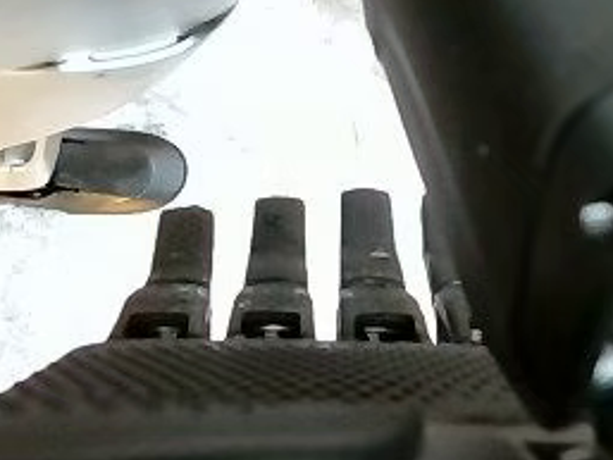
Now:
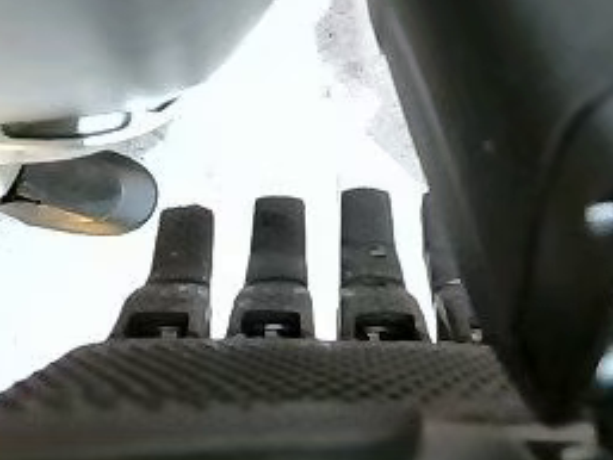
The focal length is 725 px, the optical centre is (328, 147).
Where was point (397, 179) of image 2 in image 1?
hidden
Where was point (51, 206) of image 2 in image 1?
[88, 192]
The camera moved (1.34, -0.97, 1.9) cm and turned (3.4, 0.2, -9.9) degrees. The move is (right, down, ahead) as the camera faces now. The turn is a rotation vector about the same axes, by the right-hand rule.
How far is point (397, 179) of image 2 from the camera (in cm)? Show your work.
Match in image 1: hidden, so can't triangulate
Estimated depth ≈ 60.8 cm
